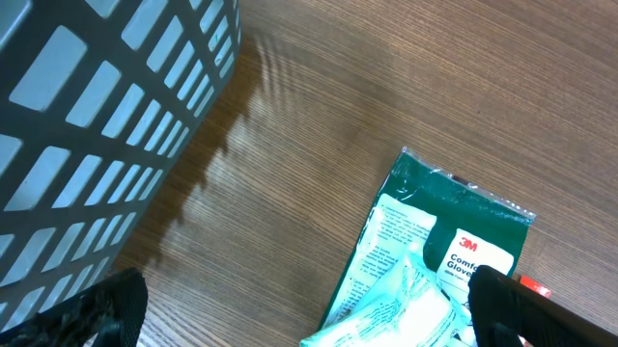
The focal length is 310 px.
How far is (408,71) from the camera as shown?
0.298m

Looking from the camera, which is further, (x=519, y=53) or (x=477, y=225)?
(x=519, y=53)

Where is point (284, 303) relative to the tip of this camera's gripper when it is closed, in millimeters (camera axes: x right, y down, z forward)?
(-22, 78, 175)

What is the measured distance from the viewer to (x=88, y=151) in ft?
0.430

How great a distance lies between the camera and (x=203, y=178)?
0.913 feet

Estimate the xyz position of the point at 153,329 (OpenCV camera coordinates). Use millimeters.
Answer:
(-134, 132, 264)

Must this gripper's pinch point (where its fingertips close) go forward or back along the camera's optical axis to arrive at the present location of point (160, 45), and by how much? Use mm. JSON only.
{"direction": "forward", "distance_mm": 44}

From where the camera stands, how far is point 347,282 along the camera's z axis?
10.48 inches

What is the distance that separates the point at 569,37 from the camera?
12.17 inches

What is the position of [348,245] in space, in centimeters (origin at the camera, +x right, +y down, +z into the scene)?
(3.3, 6.3, 27.7)

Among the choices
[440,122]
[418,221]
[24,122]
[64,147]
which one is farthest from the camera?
[440,122]

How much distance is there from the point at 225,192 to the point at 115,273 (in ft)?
0.375

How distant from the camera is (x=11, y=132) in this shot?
0.301 feet

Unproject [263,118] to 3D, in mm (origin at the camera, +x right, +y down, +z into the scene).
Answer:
(-44, -51, 287)

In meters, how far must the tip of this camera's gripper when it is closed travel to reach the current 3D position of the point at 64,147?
0.103

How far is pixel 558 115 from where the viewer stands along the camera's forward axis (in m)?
0.299

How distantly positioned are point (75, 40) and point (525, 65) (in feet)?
1.173

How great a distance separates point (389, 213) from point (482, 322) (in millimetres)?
187

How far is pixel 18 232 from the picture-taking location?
0.117 m

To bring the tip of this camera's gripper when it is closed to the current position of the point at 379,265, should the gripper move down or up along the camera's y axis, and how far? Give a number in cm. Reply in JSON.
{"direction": "down", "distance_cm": 4.3}

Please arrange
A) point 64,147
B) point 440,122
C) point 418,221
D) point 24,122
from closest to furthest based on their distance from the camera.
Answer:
1. point 24,122
2. point 64,147
3. point 418,221
4. point 440,122

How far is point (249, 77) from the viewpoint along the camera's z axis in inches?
11.44

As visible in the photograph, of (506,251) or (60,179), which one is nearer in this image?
(60,179)

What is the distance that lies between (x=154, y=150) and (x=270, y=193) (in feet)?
0.361

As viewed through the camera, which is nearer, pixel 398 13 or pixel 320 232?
pixel 320 232

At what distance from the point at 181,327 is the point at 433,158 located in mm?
267

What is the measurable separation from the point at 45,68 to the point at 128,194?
11.7cm
